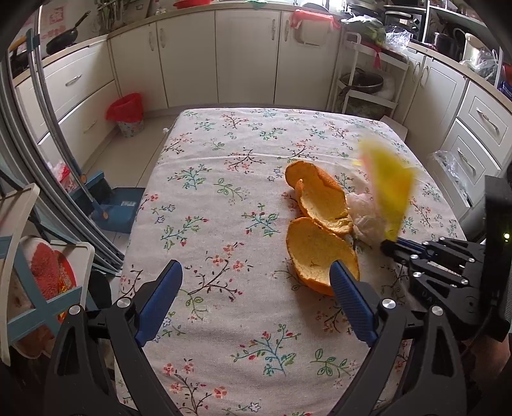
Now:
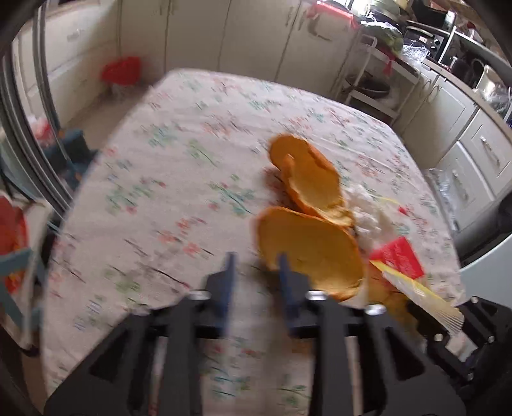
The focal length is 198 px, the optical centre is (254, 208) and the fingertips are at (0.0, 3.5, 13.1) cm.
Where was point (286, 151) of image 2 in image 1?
[298, 176]
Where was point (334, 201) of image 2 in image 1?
[340, 213]
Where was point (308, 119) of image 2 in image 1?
[312, 138]
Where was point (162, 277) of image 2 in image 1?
[219, 290]
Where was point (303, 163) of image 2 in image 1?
[313, 184]
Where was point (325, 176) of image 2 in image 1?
[332, 193]
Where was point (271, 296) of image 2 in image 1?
[300, 291]
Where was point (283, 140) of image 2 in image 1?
[294, 166]
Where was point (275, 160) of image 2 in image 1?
[290, 185]
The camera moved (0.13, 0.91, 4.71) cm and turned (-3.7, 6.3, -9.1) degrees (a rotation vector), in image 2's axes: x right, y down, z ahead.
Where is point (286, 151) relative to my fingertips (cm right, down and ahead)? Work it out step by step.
In image 1: (298, 176)
Lens distortion: too large to triangulate
Depth by eye ≈ 17.3 cm
Right of the camera = (x - centre x) · depth / focal length = (286 - 254) · 17.3 / 198 = 2.8 cm
Down from the camera = (y - centre y) · depth / focal length = (151 - 208) · 17.3 / 198 = -5.0 cm
From the fingertips = (right, down, depth) - fingertips = (2.8, -5.0, 17.3) - (0.0, 3.5, 13.1) = (2.8, -8.5, 4.2) cm
Between the fingers? no
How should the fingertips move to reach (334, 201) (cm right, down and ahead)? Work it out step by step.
In image 1: (340, 213)
Lens distortion: too large to triangulate
Depth by eye ≈ 16.1 cm
Right of the camera ≈ 6.9 cm
Down from the camera ≈ -0.6 cm
From the fingertips = (right, down, depth) - fingertips = (6.9, -0.6, 16.1) - (0.0, 3.5, 13.1) = (6.9, -4.1, 3.0) cm
Between the fingers? no
